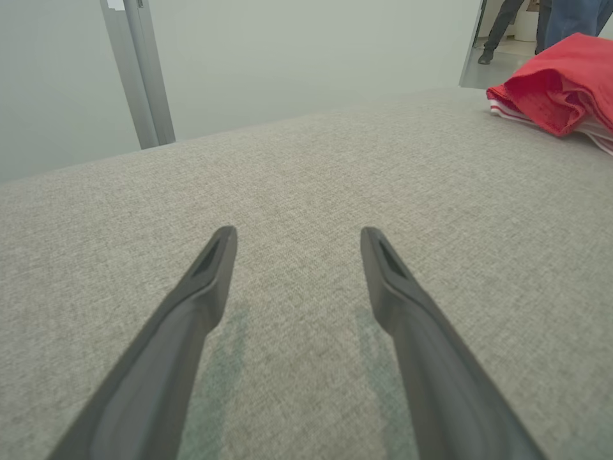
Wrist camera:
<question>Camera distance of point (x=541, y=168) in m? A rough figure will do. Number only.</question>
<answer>0.24</answer>
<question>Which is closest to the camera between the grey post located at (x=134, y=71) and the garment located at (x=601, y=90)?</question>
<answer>garment</answer>
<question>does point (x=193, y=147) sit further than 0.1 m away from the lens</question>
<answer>Yep</answer>
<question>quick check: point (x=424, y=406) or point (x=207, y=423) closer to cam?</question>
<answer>point (x=424, y=406)</answer>
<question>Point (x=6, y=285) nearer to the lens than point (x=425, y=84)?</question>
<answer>Yep</answer>
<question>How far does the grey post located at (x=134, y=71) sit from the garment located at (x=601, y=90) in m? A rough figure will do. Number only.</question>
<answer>0.60</answer>
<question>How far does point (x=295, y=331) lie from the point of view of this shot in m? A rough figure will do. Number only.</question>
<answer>0.11</answer>
